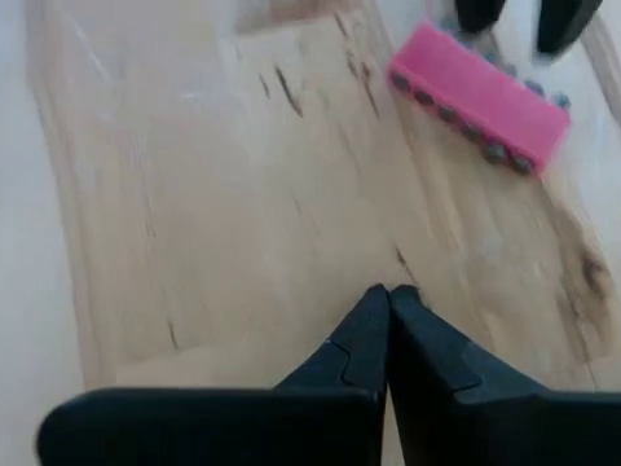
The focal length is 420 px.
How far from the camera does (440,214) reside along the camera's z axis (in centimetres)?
10.6

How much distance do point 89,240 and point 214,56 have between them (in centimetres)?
5.9

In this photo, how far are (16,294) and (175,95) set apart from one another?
0.064 m

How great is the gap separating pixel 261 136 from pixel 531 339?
8.7cm

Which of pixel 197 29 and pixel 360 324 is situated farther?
pixel 197 29

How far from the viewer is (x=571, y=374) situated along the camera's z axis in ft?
0.322

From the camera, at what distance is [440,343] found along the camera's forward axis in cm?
7.2

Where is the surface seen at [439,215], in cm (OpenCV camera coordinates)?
(3.3, -0.5, 10.6)

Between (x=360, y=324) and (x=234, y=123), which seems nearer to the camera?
(x=360, y=324)

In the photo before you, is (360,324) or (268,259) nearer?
(360,324)

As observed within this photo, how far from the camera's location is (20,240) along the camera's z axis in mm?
112

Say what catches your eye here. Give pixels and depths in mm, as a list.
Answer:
- small pink bit holder (480, 96): 103 mm

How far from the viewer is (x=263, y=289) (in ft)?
0.347

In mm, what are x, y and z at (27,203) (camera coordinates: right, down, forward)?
(-73, -7, 114)

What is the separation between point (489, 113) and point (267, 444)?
95 mm

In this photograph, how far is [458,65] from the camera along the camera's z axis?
10.5cm

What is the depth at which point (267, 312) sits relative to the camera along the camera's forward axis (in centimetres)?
10.4

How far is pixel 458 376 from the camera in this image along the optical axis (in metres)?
0.061
